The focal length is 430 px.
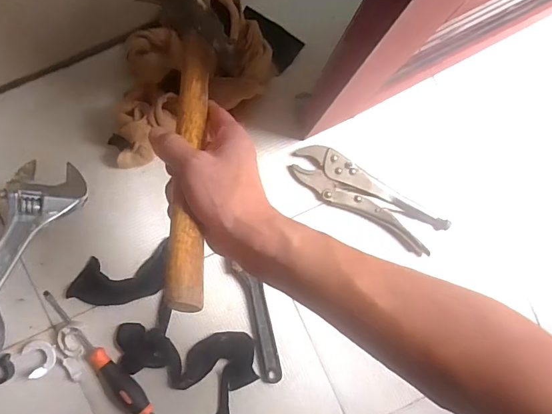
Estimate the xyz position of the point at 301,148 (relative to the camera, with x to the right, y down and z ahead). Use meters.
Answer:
(0.031, -0.074, 0.588)

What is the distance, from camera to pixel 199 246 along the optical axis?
32.4 centimetres

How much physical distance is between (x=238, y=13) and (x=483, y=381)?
0.482 meters

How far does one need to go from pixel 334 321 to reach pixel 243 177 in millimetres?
131

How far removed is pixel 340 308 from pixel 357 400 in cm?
33.2

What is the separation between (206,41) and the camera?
0.457 metres

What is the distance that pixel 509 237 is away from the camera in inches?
32.53

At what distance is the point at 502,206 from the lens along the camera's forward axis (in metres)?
0.827

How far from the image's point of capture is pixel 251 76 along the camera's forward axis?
0.553 m

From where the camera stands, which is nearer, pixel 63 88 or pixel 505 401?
pixel 505 401

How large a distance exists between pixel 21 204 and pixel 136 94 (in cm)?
21.1

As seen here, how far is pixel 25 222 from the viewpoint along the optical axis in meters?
0.393

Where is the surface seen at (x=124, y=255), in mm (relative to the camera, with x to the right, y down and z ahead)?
(-200, 65, 544)

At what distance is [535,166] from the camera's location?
0.789m

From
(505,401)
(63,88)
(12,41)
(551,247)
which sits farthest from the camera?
(551,247)

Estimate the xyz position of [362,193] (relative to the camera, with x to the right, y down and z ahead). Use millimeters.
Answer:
(113, -14, 589)

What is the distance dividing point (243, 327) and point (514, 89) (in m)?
0.618

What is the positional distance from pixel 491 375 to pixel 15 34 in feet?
1.875

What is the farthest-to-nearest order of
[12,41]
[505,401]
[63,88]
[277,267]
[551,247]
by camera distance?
1. [551,247]
2. [63,88]
3. [12,41]
4. [277,267]
5. [505,401]

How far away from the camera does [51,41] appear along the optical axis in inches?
20.41

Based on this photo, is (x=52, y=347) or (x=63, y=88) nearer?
(x=52, y=347)

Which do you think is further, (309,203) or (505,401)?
(309,203)

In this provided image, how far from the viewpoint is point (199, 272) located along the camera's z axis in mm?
316
